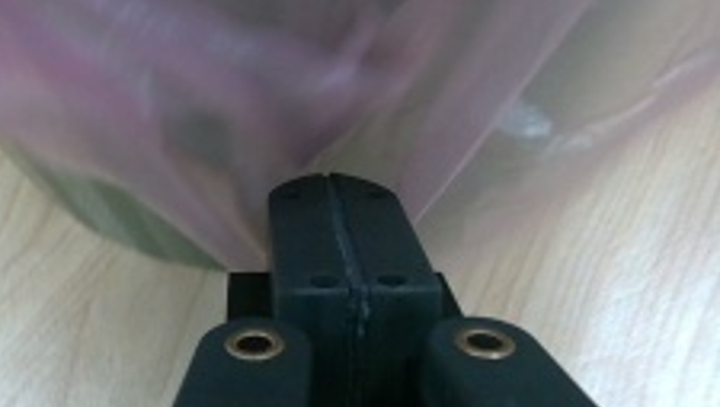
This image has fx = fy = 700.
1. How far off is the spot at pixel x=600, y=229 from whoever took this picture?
Approximately 15.8 cm.
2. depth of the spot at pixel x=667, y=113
Approximately 17.5 cm.
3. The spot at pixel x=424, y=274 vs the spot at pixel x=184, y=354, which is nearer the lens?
The spot at pixel x=424, y=274.
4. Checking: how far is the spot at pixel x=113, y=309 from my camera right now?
Approximately 14.5 cm.
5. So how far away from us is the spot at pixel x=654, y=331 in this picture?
Approximately 14.5 cm.
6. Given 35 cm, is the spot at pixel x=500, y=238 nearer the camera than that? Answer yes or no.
Yes.
